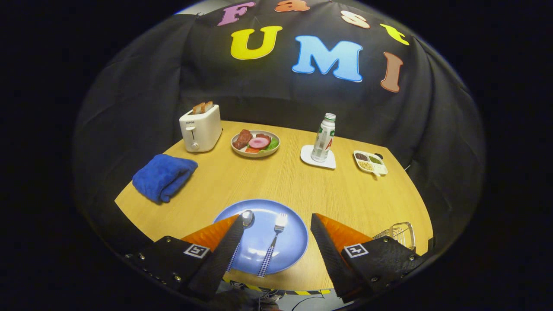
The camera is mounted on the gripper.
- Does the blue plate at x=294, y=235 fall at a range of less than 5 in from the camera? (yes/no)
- No
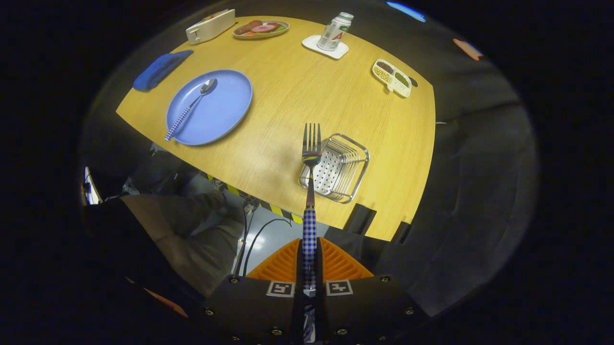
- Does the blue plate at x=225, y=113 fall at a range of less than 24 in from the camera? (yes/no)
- Yes
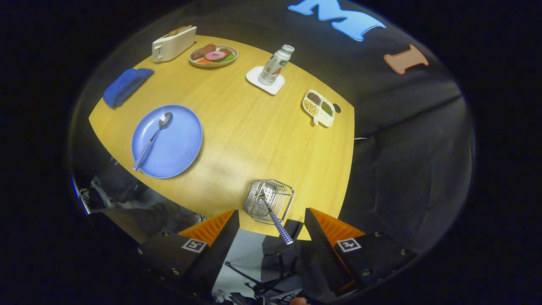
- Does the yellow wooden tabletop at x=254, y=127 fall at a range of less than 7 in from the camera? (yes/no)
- No
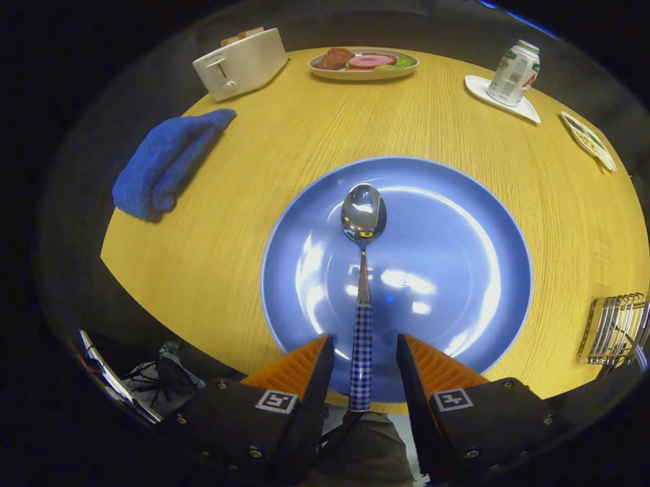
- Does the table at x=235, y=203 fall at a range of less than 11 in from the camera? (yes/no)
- Yes
